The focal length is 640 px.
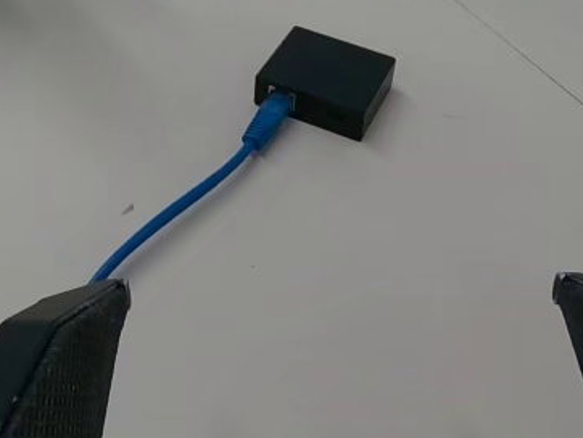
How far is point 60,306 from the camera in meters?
0.084

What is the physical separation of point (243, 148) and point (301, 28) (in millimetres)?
77

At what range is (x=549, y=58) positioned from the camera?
1.109 ft

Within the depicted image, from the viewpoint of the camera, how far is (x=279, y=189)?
0.271 metres

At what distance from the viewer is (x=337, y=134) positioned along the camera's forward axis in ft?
0.959

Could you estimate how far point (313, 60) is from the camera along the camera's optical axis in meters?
0.298

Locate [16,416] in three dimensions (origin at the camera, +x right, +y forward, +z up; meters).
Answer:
(-0.027, 0.062, -0.020)

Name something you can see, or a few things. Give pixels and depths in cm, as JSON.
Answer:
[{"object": "box", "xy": [327, 81], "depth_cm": 29.0}]

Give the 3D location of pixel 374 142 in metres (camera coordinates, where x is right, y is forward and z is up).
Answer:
(0.038, 0.291, 0.035)

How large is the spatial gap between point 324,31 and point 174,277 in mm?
167

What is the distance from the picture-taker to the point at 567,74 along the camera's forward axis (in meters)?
0.330

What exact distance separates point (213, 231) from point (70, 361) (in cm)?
18.0

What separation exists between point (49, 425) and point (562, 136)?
28.7 centimetres

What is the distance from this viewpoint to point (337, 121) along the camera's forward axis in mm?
288

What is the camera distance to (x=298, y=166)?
0.279m
